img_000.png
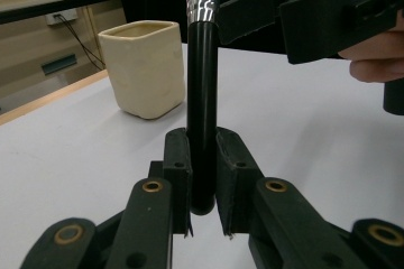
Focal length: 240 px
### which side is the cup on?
Left.

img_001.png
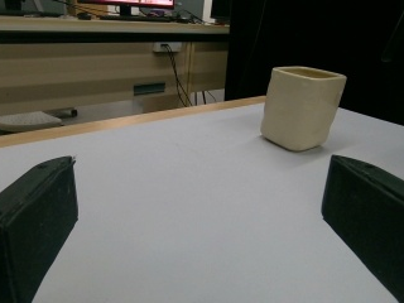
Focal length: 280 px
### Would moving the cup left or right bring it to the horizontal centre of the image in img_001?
Left.

